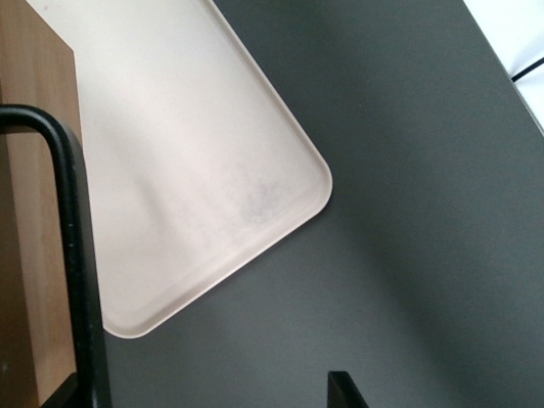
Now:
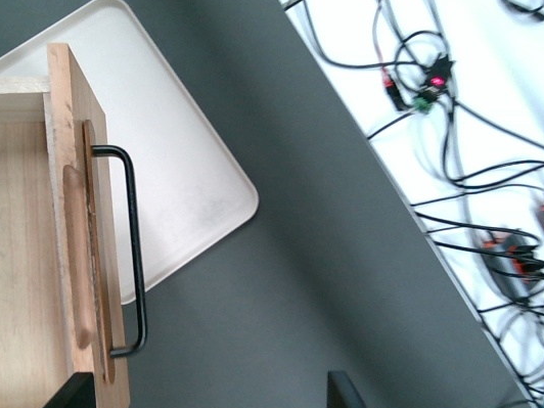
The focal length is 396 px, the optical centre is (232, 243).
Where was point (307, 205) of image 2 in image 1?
[408, 189]
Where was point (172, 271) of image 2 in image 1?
[202, 292]
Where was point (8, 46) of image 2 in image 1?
out of view
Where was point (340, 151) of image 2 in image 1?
[463, 103]
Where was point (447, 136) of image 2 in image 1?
out of view
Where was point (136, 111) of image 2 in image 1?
[147, 53]
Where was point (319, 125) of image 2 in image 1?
[431, 61]
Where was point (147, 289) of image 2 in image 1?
[169, 316]
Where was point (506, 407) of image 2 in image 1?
out of view
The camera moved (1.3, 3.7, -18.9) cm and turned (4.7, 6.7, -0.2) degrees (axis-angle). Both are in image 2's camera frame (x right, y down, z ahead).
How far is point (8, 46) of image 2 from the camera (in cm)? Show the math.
Same point in image 1: out of view, so can't triangulate
Depth ≈ 54.6 cm
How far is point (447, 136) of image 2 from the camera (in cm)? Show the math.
Same point in image 1: out of view, so can't triangulate
Depth ≈ 60.9 cm
